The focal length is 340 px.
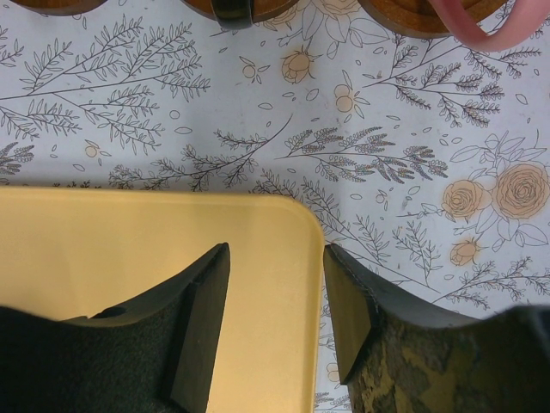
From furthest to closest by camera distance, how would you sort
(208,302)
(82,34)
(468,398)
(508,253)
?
(508,253)
(82,34)
(208,302)
(468,398)

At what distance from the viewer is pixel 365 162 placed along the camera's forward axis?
0.735 ft

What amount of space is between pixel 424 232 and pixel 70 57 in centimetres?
26.1

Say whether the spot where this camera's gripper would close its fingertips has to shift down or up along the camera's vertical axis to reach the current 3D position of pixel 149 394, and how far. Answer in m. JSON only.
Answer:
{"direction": "down", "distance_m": 0.018}

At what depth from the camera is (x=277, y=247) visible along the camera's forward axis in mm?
236

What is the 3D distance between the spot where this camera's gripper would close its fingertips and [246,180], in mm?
89

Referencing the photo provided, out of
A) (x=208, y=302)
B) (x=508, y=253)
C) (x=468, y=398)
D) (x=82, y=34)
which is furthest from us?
(x=508, y=253)

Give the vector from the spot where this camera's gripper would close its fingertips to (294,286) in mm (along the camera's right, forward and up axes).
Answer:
(12, 92, -36)

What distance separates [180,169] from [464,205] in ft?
0.642

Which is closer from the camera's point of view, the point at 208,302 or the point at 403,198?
the point at 208,302

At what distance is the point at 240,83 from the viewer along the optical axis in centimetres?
21.3

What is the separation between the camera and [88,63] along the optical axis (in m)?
0.210

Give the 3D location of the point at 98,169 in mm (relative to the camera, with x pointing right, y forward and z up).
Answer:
(-121, 225, 27)

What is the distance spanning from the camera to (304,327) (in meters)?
0.248

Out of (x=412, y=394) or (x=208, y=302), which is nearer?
(x=412, y=394)

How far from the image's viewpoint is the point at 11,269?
0.239 metres

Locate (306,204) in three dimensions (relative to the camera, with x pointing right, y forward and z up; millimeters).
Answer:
(19, 230, 4)

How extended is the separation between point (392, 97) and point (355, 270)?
148mm

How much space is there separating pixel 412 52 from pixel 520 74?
0.232 ft

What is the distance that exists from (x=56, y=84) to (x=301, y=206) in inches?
6.95

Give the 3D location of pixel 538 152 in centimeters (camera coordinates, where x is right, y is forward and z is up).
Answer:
(17.4, 22.2, 3.9)

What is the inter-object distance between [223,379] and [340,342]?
0.585ft

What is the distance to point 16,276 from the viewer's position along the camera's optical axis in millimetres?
240

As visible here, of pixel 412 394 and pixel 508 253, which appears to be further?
pixel 508 253

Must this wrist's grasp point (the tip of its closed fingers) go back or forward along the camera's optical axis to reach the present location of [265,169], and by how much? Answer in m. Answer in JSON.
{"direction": "forward", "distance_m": 0.076}

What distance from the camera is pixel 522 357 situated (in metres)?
0.034

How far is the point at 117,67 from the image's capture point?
0.211 m
